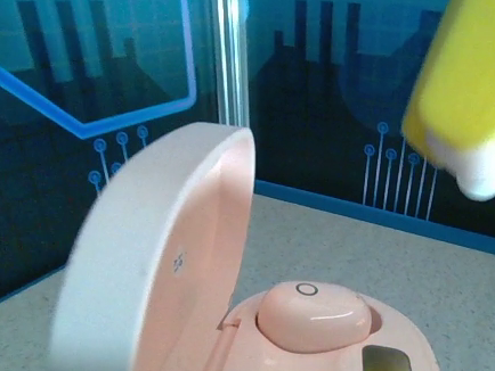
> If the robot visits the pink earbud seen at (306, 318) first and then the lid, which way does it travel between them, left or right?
left
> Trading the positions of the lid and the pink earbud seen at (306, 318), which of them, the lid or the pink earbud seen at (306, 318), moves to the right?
the lid
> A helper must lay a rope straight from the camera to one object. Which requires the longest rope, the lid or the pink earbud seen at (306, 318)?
the pink earbud
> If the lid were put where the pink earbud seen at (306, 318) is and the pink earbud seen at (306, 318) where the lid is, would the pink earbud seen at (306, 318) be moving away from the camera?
no
